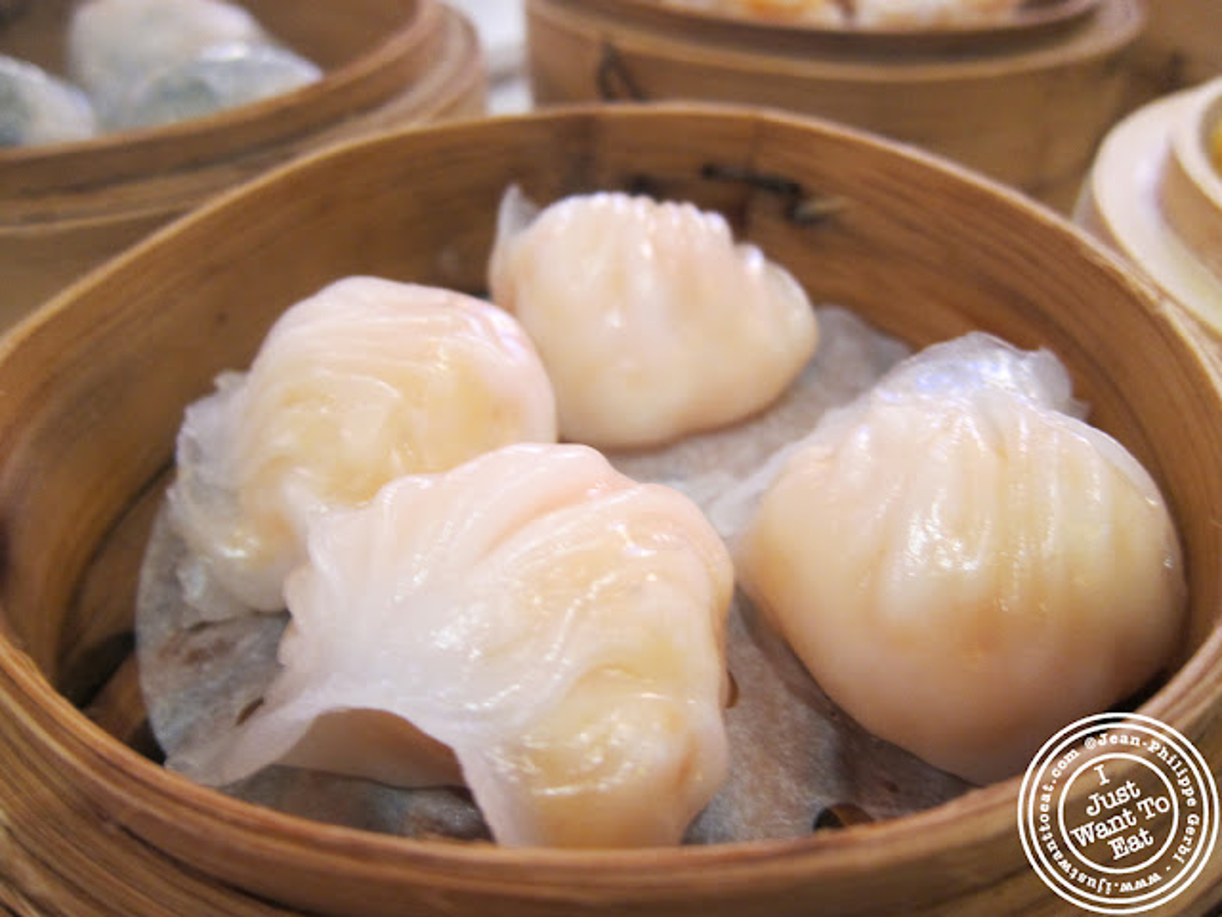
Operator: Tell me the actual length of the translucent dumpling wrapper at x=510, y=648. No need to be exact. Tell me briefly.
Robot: About 62 millimeters.
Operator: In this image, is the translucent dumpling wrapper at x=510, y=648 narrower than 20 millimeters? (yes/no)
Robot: No.
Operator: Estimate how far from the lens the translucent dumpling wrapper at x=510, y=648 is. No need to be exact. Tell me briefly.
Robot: 155 millimeters, roughly.
